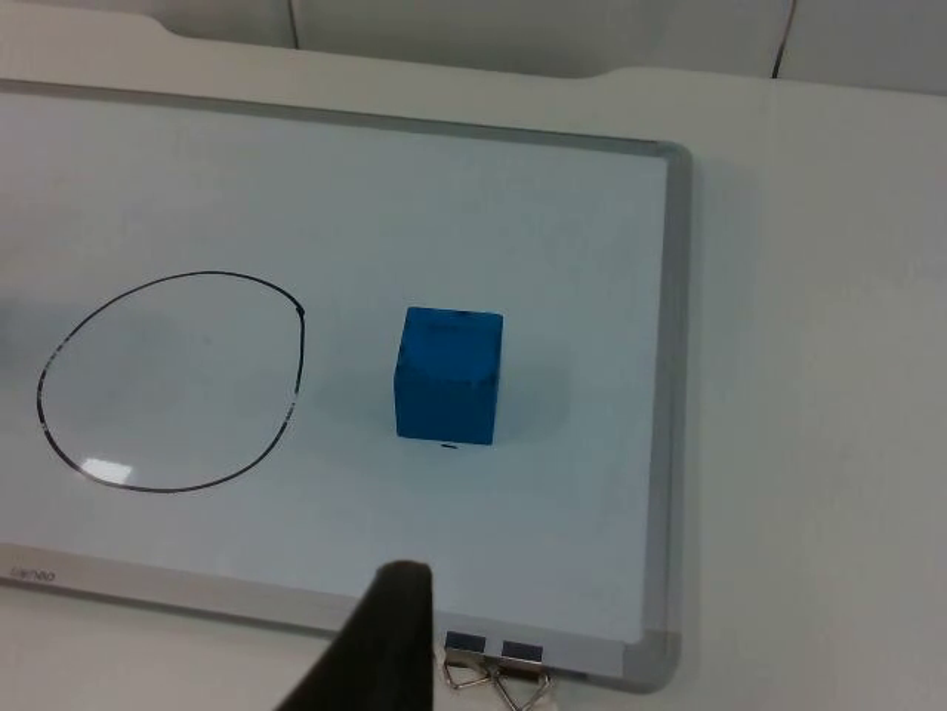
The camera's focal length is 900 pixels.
distance camera to the blue cube seen at (449, 354): 43.8 cm
the circle seen at (166, 396) camera range: 48.9 cm
width of the blue cube seen at (449, 354): 4.9 cm
the circle seen at (166, 396)_width: 14.2 cm
